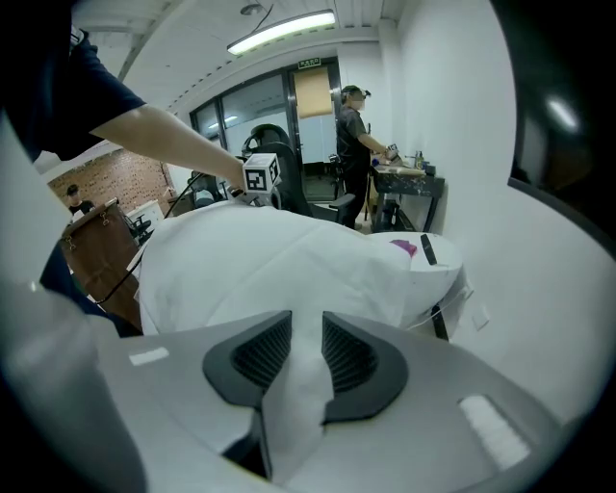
How far does the camera sit from the person at pixel (351,126)?

about 95.6 cm

Based on this photo, what's the distance between the person at pixel (351,126) and the spot at (230,175)?

about 112.6 cm

Depth-wise, the spot at (395,183) or the spot at (299,137): which comes first?

the spot at (395,183)

Less than 300 cm between the lens and the spot at (300,134)?

yes

How much further from the lens than the spot at (230,175) is the spot at (295,211)?

about 54.4 cm

